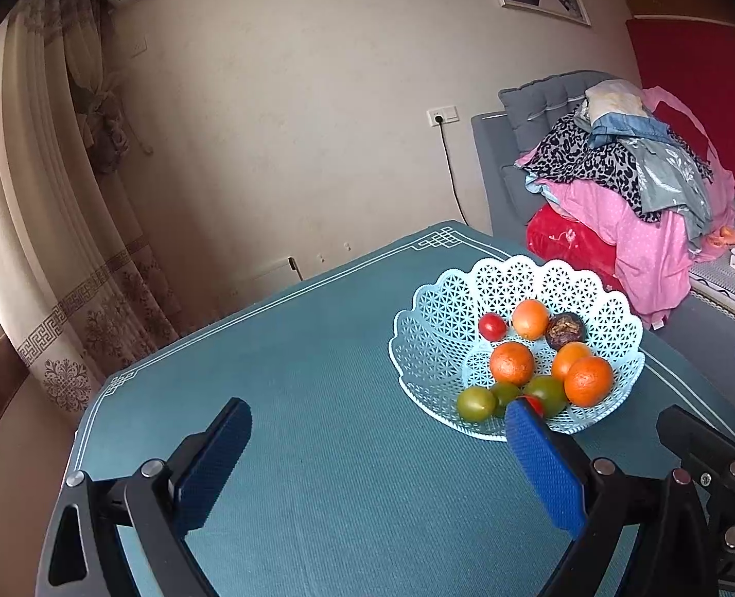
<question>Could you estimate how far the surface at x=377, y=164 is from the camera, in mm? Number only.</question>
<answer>1428</answer>
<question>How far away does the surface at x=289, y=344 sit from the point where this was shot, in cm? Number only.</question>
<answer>40.5</answer>
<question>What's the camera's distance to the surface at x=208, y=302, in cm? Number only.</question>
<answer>141.9</answer>
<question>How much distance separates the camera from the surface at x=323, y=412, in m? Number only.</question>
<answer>0.293</answer>
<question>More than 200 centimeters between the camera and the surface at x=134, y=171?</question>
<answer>No.</answer>
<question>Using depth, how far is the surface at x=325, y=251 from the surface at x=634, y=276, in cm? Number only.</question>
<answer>136.9</answer>
